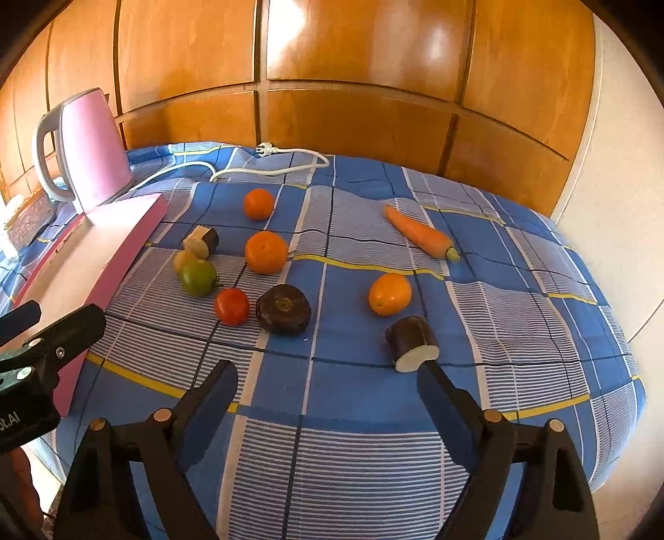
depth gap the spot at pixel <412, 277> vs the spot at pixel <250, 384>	88 millimetres
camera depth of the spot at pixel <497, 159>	420 millimetres
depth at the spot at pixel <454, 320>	210 millimetres
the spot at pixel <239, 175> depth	360 millimetres
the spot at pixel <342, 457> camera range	130 millimetres
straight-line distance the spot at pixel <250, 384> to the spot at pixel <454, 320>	179 millimetres
